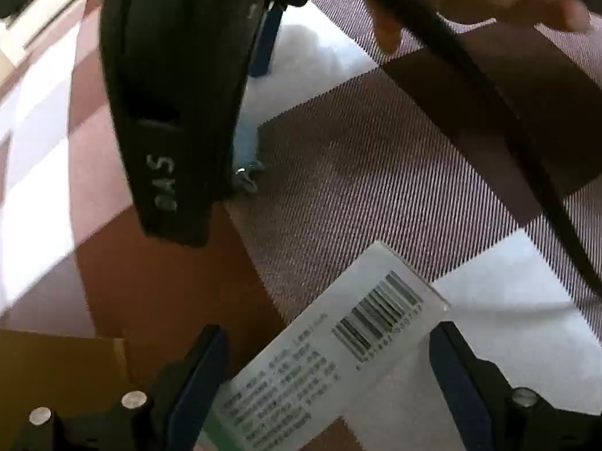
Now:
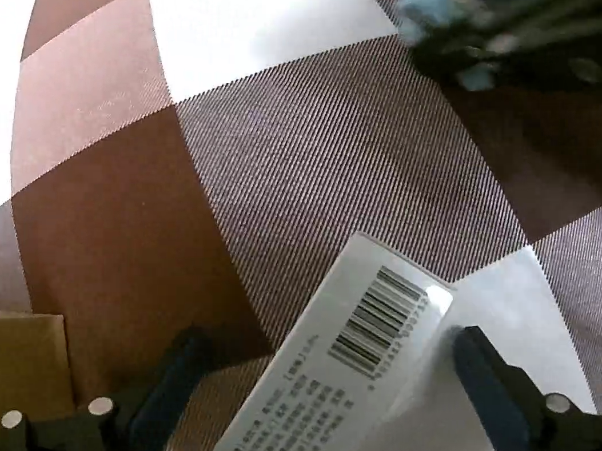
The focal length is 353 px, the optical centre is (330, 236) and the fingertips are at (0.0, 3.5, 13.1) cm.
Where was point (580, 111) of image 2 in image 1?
[559, 94]
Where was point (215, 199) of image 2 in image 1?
[246, 229]
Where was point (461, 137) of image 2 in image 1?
[445, 144]
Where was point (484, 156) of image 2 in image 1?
[468, 155]
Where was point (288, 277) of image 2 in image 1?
[308, 284]
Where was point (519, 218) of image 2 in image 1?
[507, 206]
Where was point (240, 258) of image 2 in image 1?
[268, 273]
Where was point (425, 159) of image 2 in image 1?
[415, 167]
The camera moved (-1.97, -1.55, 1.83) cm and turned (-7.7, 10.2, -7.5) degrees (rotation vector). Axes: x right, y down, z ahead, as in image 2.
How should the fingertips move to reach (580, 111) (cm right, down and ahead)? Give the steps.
Same point in image 1: (559, 94)
Lens distortion: too large to triangulate
Depth ≈ 12.5 cm
Right of the camera ≈ 11.6 cm
Down from the camera ≈ -5.8 cm
Offset = (right, down, depth) − fingertips = (11.6, -5.8, 12.5) − (0.0, 3.5, 13.1) = (11.6, -9.3, -0.6) cm
Is that point where the fingertips would close? no
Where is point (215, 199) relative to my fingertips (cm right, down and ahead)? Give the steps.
Same point in image 1: (246, 229)
Lens distortion: small
With the camera's turn undone = (246, 229) rotated by (7.7, -10.2, 7.5) degrees = (179, 163)
Parallax in x = 179 − 215 = -36 px
Pixels from centre = 179 − 330 = -151 px
Depth = (focal length × move right − pixels from centre × move ahead) / parallax = (353 × (-1.97) − (-151) × 1.83) / (-36) = (-695.41 − (-276.33)) / (-36) = -419.08 / (-36) = 11.6 cm
Right of the camera = (x − centre x) × depth / focal length = (215 − 330) × 11.6 / 353 = -3.8 cm
Down from the camera = (y − centre y) × depth / focal length = (199 − 236) × 11.6 / 353 = -1.2 cm
Offset = (right, down, depth) − fingertips = (-3.8, -1.2, 11.6) − (0.0, 3.5, 13.1) = (-3.8, -4.7, -1.5) cm
Is that point where the fingertips would close? no
